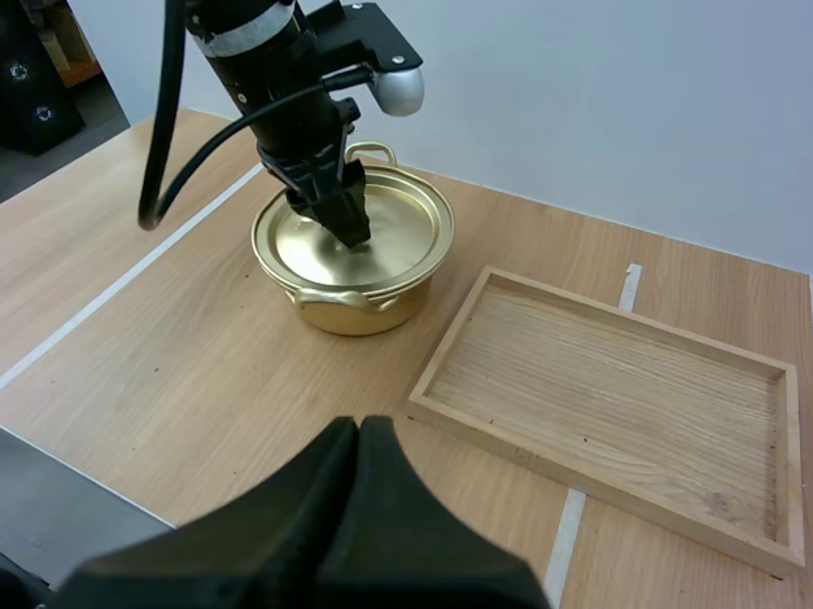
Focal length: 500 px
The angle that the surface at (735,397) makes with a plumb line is 90°.
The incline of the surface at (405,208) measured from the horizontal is 13°.
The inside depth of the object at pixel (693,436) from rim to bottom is 16 millimetres.
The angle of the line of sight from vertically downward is 42°.
